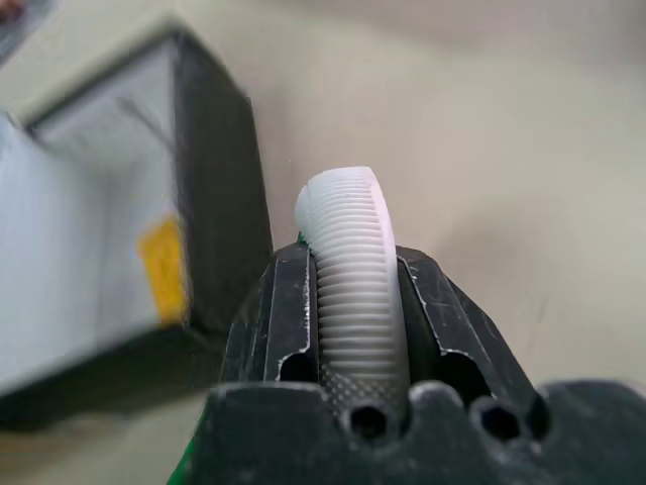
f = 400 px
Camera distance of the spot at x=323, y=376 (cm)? 6.7 centimeters
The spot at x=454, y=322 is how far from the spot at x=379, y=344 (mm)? 13 millimeters
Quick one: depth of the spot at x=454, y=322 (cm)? 6.2 centimeters
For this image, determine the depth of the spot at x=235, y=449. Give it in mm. 52 millimeters
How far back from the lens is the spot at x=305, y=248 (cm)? 8.2 centimeters
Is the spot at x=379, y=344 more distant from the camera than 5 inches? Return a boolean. false
